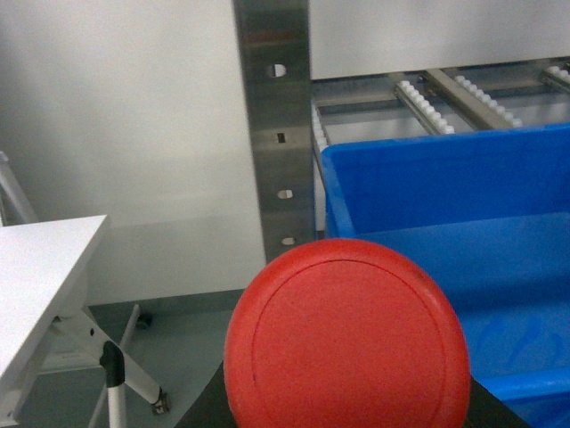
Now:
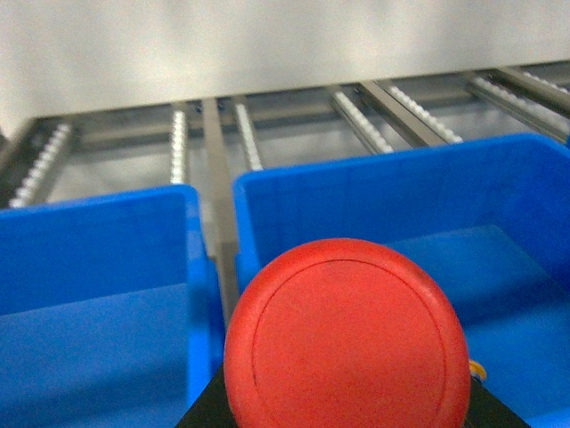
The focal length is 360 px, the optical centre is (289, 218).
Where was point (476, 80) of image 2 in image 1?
[551, 69]
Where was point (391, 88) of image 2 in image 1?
[457, 77]
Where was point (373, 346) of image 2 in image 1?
on the gripper
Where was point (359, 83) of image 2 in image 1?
[424, 71]
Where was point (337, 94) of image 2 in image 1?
[402, 82]
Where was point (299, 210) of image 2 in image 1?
[377, 185]
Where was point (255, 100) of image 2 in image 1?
[320, 86]
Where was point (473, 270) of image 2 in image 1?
[544, 253]
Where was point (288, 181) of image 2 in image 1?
[370, 155]
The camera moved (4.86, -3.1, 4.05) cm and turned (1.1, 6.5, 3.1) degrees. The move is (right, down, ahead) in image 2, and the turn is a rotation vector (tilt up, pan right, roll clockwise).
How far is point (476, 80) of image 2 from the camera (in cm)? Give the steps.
Same point in image 1: (551, 69)
Lens distortion: small
Corrected for the turn = (551, 69) rotated by (-1.1, -6.5, -3.1) degrees = (484, 75)
Shift in x = 484 - 476 = 8 px, too small to triangulate
Depth by eye: about 110.5 cm
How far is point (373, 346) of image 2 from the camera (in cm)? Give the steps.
Same point in image 1: it moves with the camera, so can't triangulate
Depth by eye: about 5.6 cm
